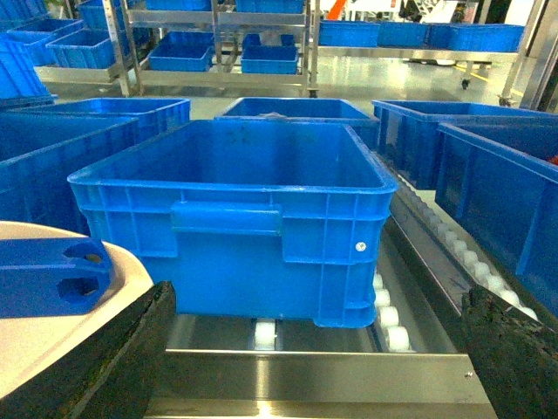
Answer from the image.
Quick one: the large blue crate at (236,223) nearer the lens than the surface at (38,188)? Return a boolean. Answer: True
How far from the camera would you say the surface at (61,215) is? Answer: Roughly 481 mm
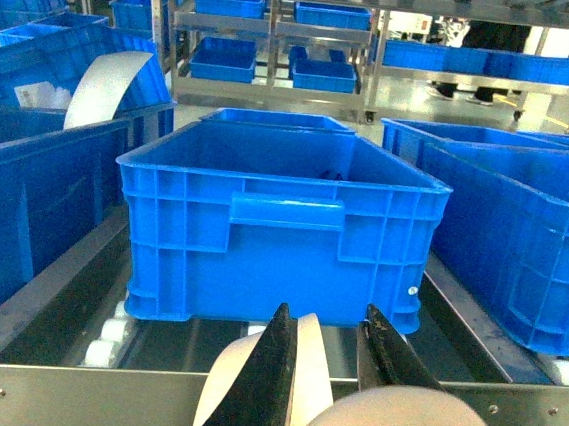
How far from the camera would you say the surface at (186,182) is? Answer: Roughly 360 mm
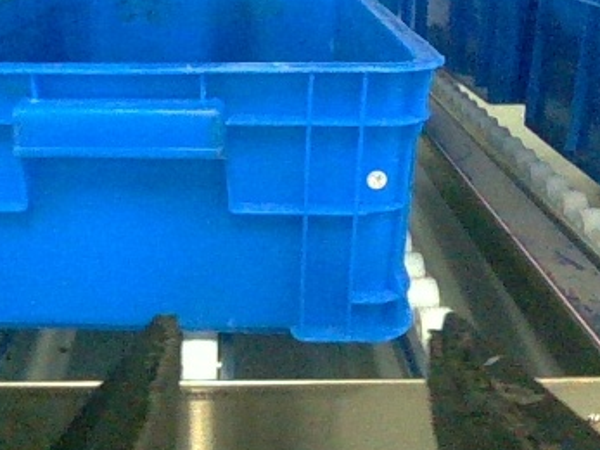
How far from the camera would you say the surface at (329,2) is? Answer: Roughly 720 mm
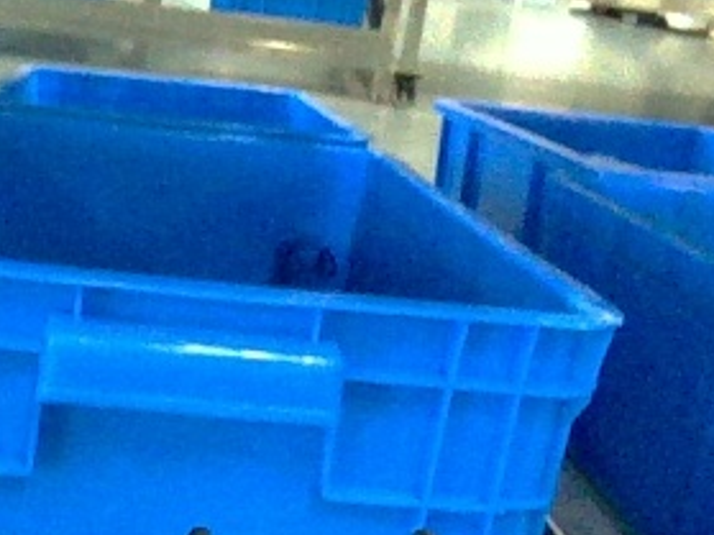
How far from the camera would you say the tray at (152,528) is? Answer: Roughly 380 mm
